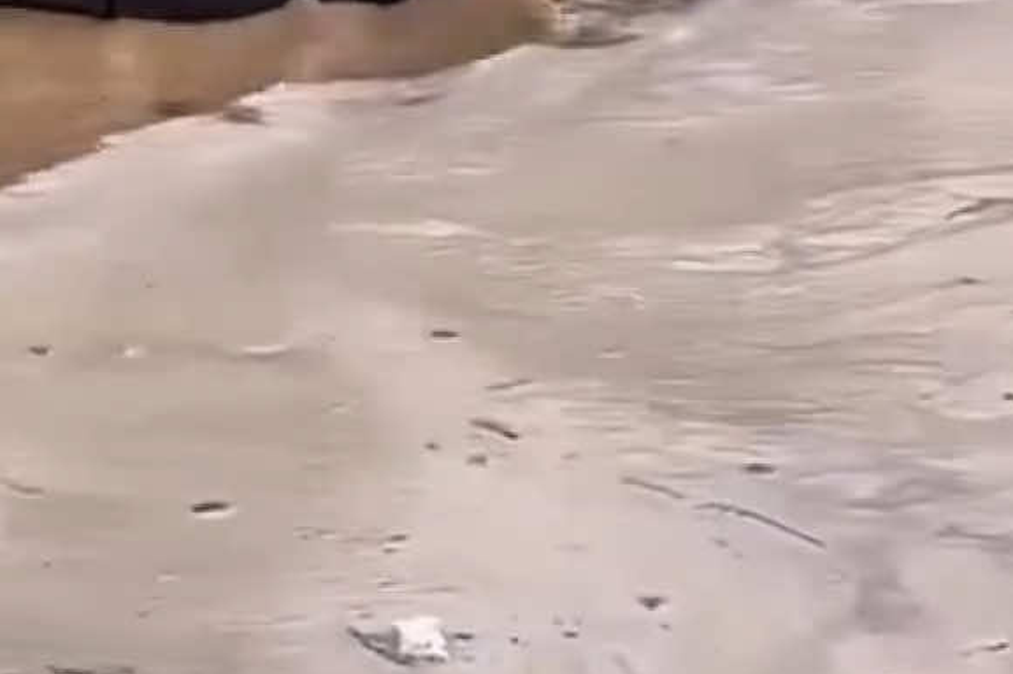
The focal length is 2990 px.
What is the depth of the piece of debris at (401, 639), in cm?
256.6
